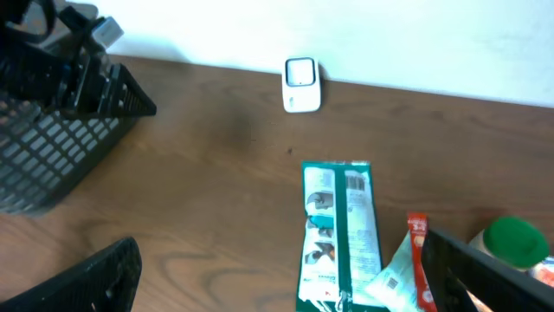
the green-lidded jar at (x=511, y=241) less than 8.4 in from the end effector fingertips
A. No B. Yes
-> A. No
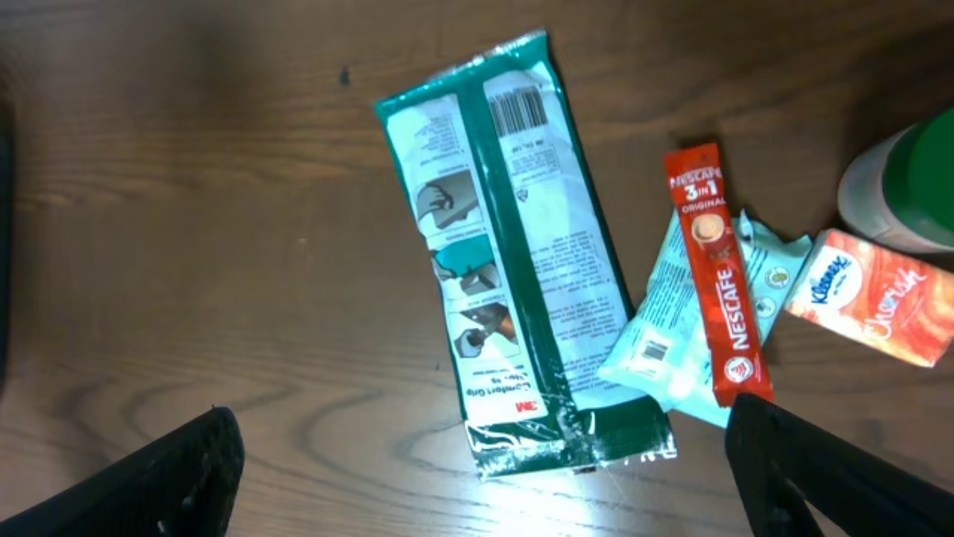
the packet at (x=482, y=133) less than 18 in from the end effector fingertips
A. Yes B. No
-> A. Yes
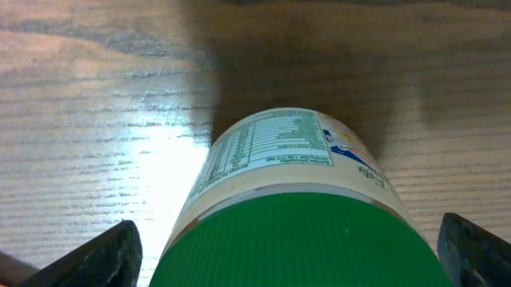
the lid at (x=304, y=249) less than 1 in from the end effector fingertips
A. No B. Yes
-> A. No
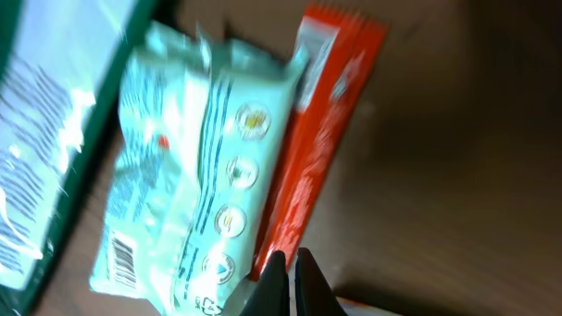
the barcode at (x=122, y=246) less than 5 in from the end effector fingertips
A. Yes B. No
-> A. Yes
